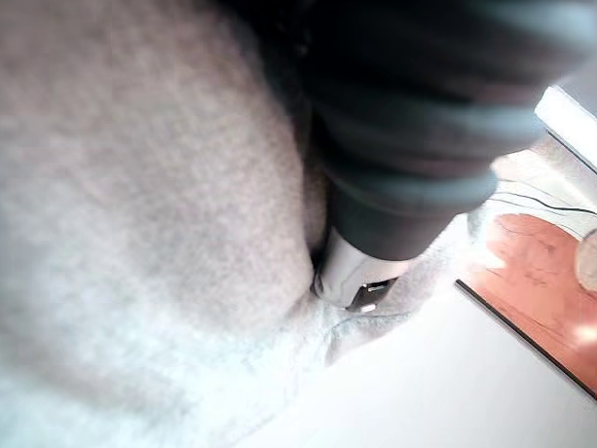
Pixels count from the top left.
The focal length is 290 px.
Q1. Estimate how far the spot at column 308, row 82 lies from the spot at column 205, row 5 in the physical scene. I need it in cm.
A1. 2.2 cm

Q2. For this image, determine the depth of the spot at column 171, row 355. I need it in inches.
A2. 2.9 in

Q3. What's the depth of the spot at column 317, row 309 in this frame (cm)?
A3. 10.3 cm

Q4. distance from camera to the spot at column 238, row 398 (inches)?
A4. 3.8 in

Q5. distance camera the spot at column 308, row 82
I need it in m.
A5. 0.063 m

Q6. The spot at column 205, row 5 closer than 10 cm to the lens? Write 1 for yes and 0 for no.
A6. 1

